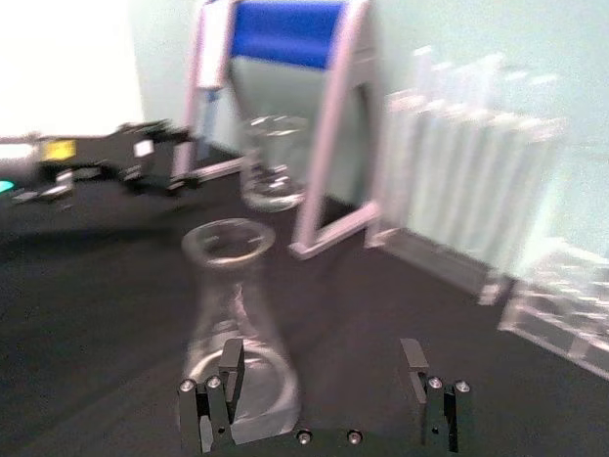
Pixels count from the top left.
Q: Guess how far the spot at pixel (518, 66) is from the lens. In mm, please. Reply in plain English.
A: From the viewpoint of this photo, the spot at pixel (518, 66) is 372 mm away.
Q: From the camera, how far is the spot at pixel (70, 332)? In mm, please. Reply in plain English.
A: The depth of the spot at pixel (70, 332) is 341 mm.
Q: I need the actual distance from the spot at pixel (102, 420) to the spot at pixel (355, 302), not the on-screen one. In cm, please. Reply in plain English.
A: distance from the spot at pixel (102, 420) to the spot at pixel (355, 302) is roughly 23.8 cm
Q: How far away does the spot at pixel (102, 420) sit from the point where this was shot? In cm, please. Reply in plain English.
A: The range from the camera to the spot at pixel (102, 420) is 26.9 cm.
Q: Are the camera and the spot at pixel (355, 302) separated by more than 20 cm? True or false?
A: True.
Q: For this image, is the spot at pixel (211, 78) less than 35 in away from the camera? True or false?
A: True.
